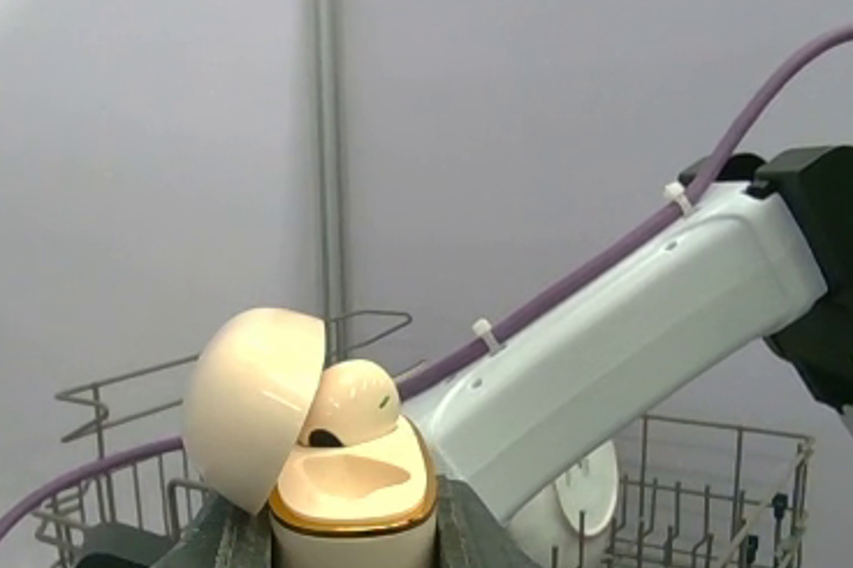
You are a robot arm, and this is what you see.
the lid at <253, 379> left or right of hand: left
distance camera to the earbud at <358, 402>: 12.5 cm
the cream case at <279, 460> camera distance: 11.0 cm
